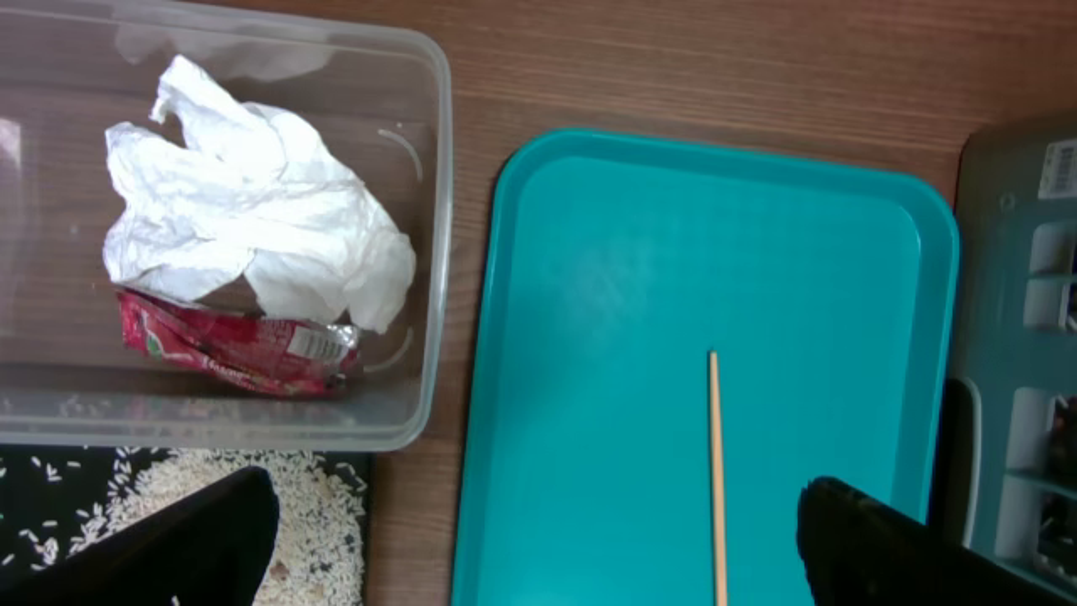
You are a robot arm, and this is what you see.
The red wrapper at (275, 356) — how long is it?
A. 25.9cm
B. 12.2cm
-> B
